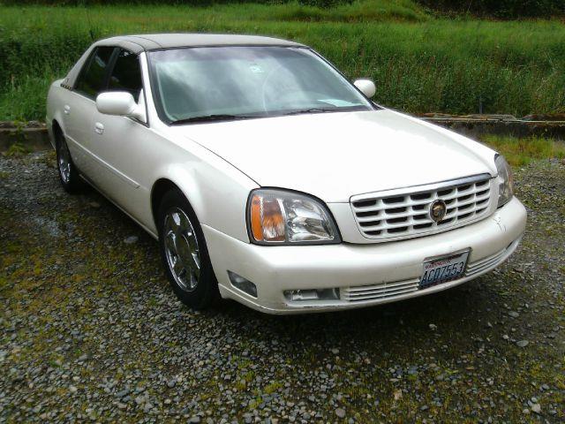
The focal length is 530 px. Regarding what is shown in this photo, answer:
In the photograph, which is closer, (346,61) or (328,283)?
(328,283)

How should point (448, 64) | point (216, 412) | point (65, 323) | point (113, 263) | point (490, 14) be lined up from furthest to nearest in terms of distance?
point (490, 14)
point (448, 64)
point (113, 263)
point (65, 323)
point (216, 412)

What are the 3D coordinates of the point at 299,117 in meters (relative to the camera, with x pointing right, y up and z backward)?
(0.11, 0.58, -3.27)

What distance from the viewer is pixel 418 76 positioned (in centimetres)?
853

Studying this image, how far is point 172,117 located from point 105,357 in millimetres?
1391

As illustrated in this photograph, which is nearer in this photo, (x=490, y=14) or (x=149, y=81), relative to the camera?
(x=149, y=81)

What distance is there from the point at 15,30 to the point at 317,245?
8.70m

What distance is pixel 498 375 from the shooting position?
247cm

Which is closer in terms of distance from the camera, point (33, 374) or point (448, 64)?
point (33, 374)

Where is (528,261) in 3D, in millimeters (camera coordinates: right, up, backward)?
(1679, -341, -3643)

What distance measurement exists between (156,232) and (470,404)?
199 cm

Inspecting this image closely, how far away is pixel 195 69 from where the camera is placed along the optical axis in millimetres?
3418

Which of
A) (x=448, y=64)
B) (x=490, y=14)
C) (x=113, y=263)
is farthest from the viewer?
(x=490, y=14)

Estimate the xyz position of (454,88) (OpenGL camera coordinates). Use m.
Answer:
(2.61, 1.87, -8.09)

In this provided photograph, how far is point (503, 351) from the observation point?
266 cm

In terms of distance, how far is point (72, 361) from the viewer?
103 inches

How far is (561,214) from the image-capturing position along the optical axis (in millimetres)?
4559

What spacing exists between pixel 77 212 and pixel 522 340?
3540 millimetres

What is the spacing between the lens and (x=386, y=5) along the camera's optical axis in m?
21.8

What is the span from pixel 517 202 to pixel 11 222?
378 cm

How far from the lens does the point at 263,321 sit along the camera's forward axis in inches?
114

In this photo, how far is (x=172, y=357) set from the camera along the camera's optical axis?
2.63 meters

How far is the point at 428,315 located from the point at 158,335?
147cm
